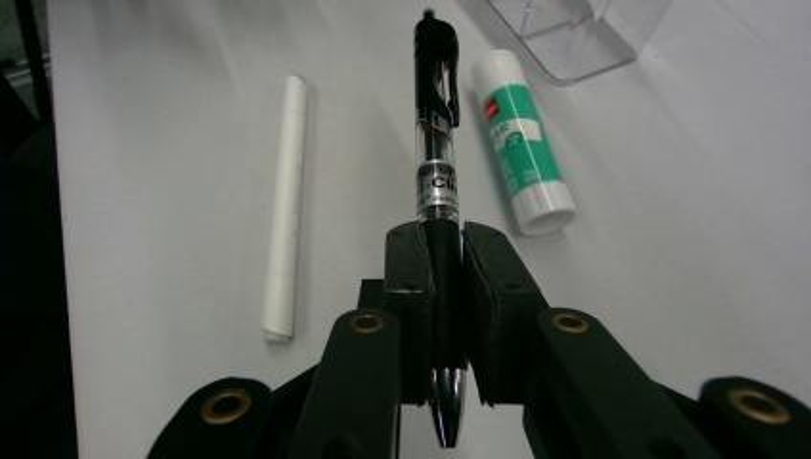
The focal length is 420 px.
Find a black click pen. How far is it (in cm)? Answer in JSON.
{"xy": [437, 144], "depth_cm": 11.0}
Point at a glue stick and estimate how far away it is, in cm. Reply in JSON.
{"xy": [521, 144], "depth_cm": 19.0}
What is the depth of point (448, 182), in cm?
10.1
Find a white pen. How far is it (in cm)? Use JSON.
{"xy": [285, 203], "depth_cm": 19.2}
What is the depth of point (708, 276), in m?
0.19
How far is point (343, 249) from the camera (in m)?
0.19
